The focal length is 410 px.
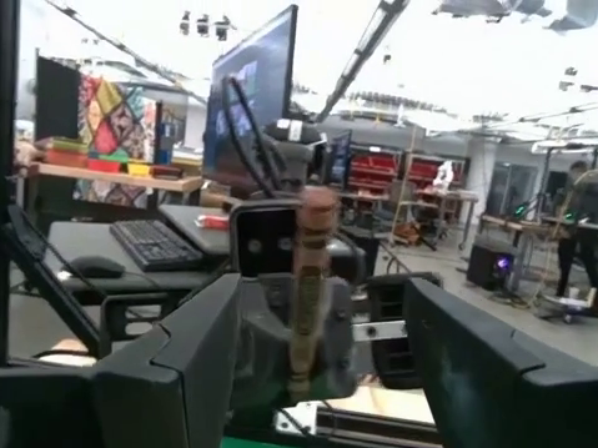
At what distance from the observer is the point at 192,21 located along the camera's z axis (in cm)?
459.8

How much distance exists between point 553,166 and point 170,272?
16.889 feet

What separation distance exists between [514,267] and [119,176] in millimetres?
4062

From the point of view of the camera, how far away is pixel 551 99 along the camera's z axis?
476.1cm

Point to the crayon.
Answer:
[308, 287]

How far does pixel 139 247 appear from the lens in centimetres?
100.1

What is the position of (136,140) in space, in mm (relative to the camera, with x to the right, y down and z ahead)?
(-1744, -897, 4275)

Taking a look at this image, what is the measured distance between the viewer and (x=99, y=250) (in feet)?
3.262

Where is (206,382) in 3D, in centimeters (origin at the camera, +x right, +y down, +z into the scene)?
(-1.8, 3.1, 7.7)

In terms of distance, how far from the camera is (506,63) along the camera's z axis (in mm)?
4780

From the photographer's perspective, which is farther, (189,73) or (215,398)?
(189,73)

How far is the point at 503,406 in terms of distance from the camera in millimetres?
67

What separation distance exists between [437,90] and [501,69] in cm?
73.8

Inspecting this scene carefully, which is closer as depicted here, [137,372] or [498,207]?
[137,372]

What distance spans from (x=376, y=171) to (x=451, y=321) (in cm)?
540.5

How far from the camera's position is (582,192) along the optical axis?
3.815 metres

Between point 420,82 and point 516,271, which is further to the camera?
point 420,82

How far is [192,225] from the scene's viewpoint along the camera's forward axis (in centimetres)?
112.5
